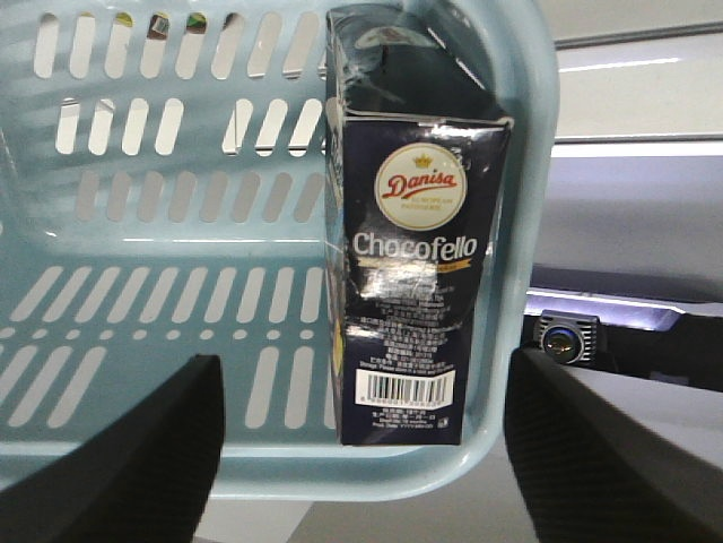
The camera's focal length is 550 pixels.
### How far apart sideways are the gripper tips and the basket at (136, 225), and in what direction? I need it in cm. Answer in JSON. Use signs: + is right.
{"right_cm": -12.9}

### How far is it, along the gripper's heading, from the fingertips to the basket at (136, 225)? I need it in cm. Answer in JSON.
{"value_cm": 21.1}

